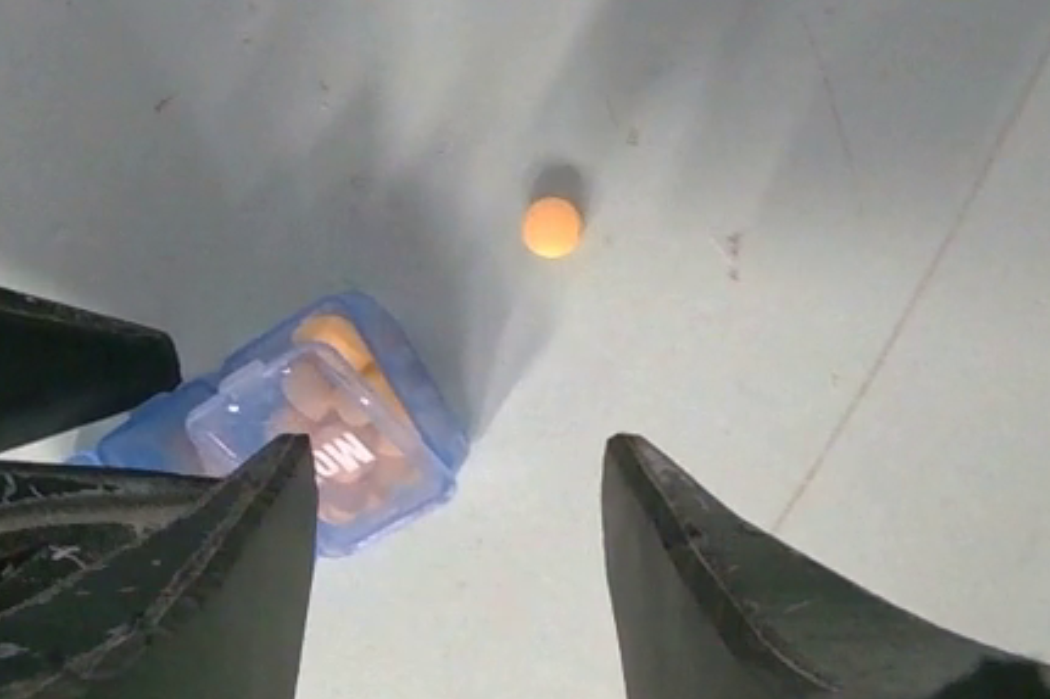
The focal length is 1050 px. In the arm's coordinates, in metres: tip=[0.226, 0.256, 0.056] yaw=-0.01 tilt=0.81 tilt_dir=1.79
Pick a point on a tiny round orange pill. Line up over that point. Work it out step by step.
Tiny round orange pill: at (549, 217)
Where the gripper would land: (512, 408)
Error right in the picture ≈ 0.008 m
Error up in the picture ≈ 0.035 m
Picture right, in the arm's axes = (cos(yaw), sin(yaw)) = (cos(-0.01), sin(-0.01)) = (1.000, -0.010)
Picture up, in the arm's axes = (-sin(yaw), cos(yaw)) = (0.010, 1.000)
Move = error right × picture right + error up × picture up = 0.008 × (1.000, -0.010) + 0.035 × (0.010, 1.000) = (0.008, 0.035) m
New position = tip + move = (0.226, 0.256) + (0.008, 0.035) = (0.234, 0.291) m
Length of the move = √(0.008² + 0.035²) = 0.036 m
Lined up before the move (within 0.02 m)? 0.036 ≥ 0.02, so no
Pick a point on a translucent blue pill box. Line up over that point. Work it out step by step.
Translucent blue pill box: at (327, 381)
Where the gripper would land: (512, 408)
Error right in the picture ≈ -0.026 m
Error up in the picture ≈ 0.008 m
Picture right, in the arm's axes = (cos(yaw), sin(yaw)) = (cos(-0.01), sin(-0.01)) = (1.000, -0.010)
Picture up, in the arm's axes = (-sin(yaw), cos(yaw)) = (0.010, 1.000)
Move = error right × picture right + error up × picture up = -0.026 × (1.000, -0.010) + 0.008 × (0.010, 1.000) = (-0.026, 0.008) m
New position = tip + move = (0.226, 0.256) + (-0.026, 0.008) = (0.200, 0.264) m
Length of the move = √((-0.026)² + 0.008²) = 0.027 m
Lined up before the move (within 0.02 m)? 0.027 ≥ 0.02, so no
